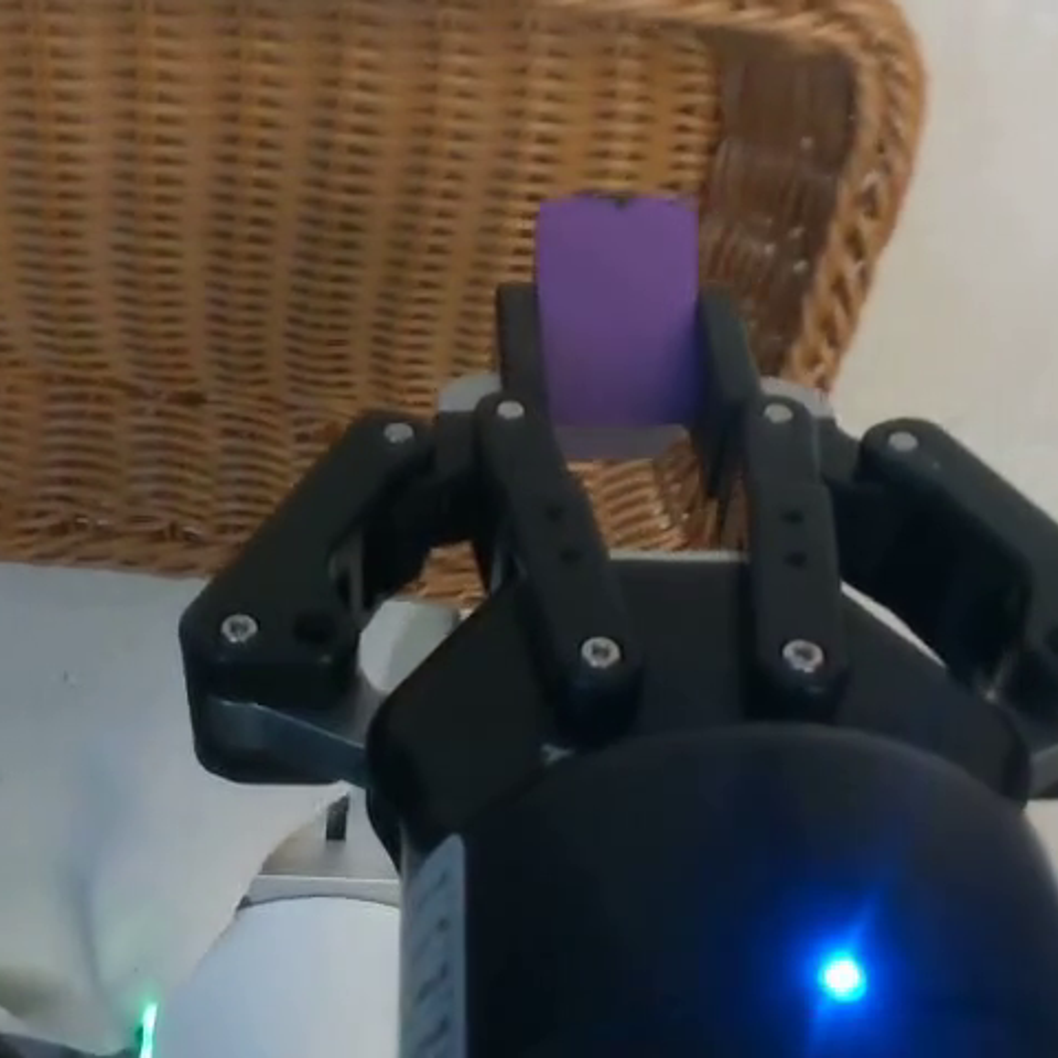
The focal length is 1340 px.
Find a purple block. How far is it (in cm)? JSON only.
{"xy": [616, 263], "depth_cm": 21.7}
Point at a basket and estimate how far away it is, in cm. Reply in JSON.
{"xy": [71, 265], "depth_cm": 37.4}
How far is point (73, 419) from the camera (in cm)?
39.7
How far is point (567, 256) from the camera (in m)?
0.218
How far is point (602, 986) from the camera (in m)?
0.103
